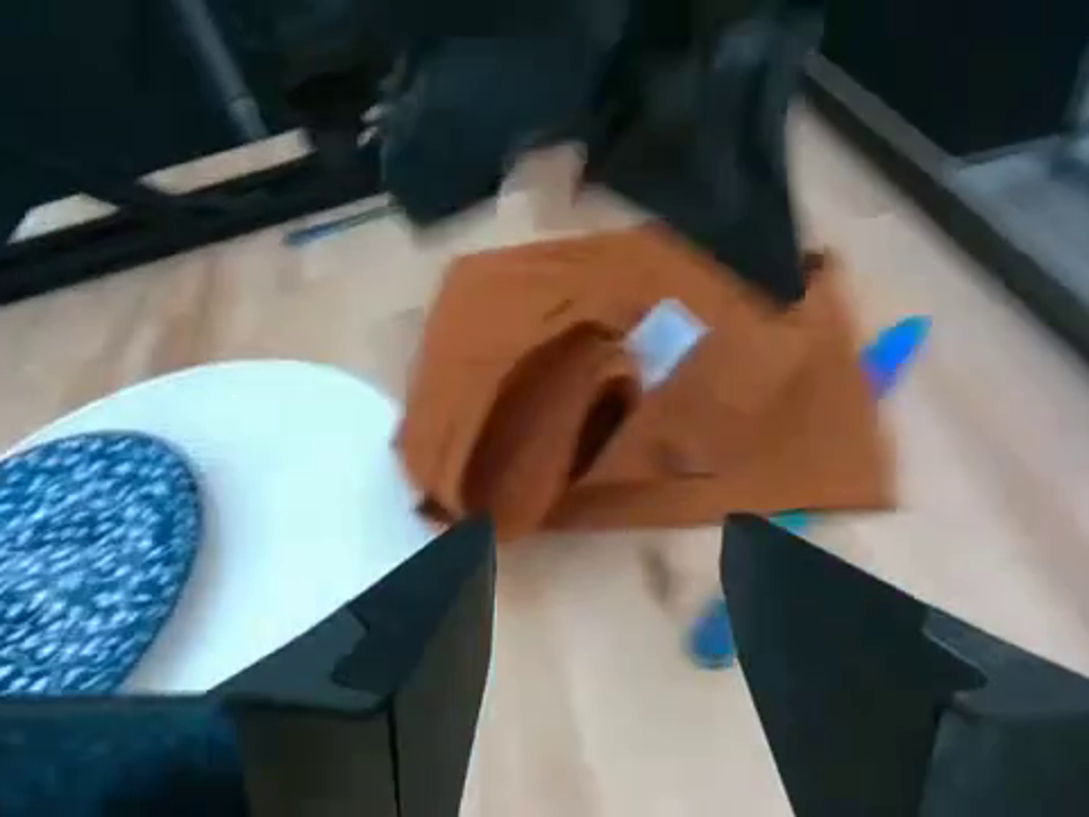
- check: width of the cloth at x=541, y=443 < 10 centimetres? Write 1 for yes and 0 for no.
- 0
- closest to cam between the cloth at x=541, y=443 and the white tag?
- The cloth
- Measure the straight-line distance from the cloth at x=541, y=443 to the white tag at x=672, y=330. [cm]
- 11.5 centimetres
